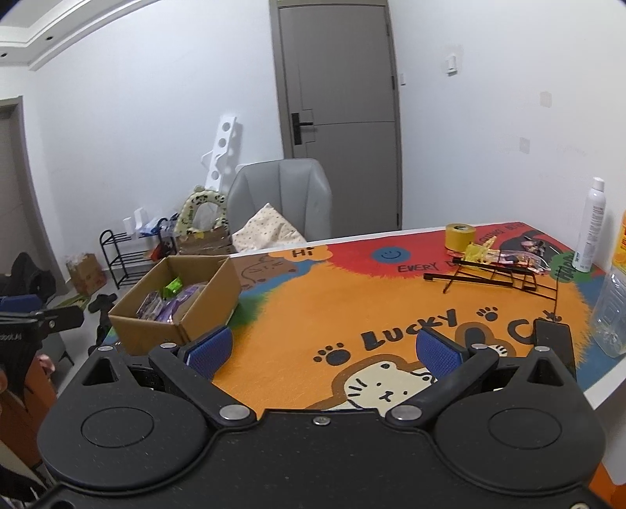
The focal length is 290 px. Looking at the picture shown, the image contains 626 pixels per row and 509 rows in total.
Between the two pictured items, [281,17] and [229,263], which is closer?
[229,263]

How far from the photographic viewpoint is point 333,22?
1.605 meters

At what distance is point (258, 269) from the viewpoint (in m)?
0.685

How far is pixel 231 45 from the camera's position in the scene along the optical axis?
161.1 cm

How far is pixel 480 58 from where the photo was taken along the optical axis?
86.6 cm

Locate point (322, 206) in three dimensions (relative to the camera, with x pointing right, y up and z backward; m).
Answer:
(0.004, 0.215, -1.201)

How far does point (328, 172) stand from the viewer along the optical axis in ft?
6.899

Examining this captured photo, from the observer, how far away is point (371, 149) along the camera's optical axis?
2.059m

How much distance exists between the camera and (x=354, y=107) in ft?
6.270

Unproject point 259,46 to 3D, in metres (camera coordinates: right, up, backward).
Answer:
(-0.438, 1.499, -1.643)

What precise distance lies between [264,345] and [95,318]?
2109 mm

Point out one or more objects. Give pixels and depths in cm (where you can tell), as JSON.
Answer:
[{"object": "white spray can", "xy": [589, 225]}, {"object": "black phone", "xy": [554, 345]}, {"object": "yellow tape roll", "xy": [460, 237], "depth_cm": 65.3}, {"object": "packets", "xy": [172, 304], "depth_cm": 44.6}, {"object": "orange mat", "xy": [352, 305], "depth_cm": 52.2}, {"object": "black wire rack", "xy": [497, 274]}]

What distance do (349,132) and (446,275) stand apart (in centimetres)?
171.6

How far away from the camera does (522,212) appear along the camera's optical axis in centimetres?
87.5

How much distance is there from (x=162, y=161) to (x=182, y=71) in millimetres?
706

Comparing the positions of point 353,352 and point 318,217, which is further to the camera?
point 318,217

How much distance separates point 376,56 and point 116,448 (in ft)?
7.623

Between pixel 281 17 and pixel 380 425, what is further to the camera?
pixel 281 17
